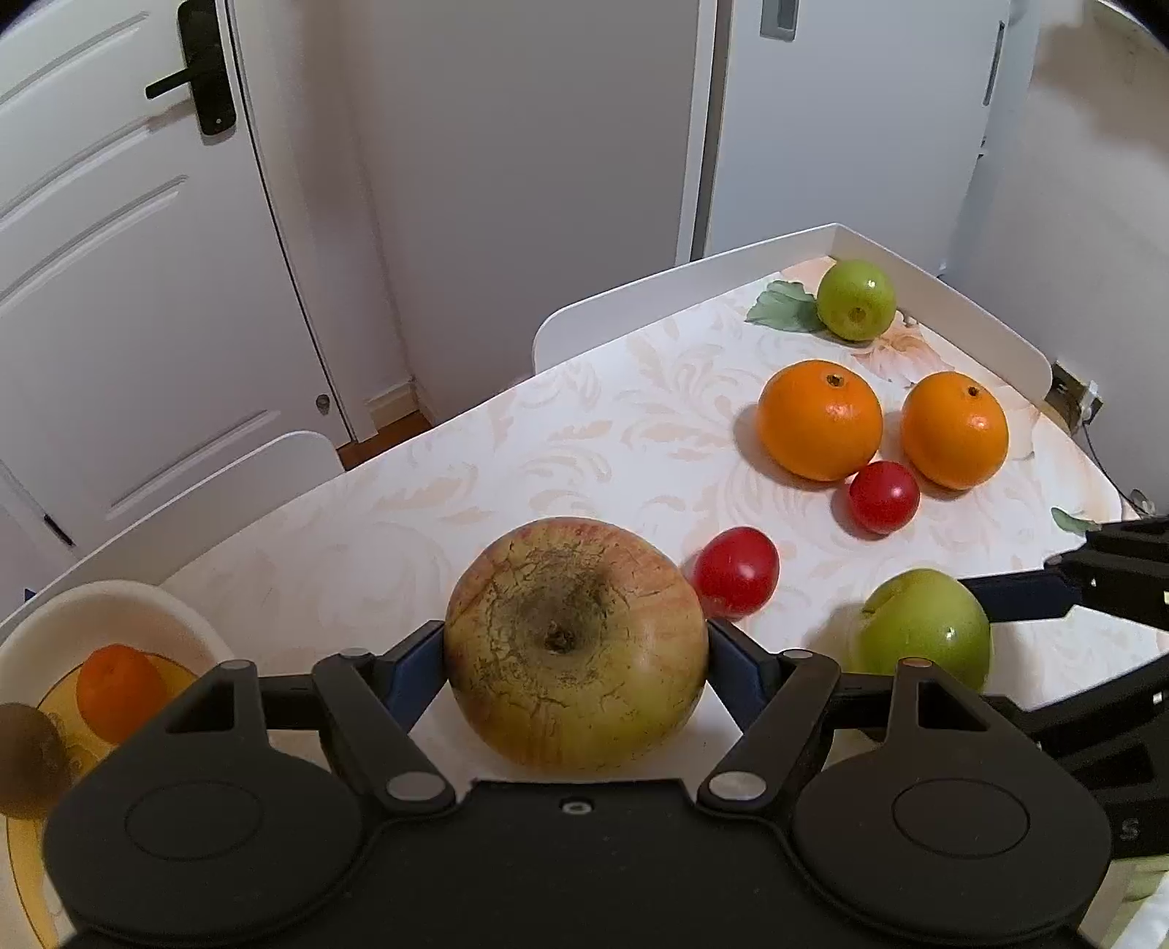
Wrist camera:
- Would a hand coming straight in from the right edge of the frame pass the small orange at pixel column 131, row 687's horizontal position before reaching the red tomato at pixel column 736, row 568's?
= no
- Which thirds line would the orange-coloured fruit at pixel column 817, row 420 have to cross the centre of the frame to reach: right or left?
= left
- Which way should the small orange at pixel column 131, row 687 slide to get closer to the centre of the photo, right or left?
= right
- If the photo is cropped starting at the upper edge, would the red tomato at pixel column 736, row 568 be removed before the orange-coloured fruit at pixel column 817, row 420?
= no
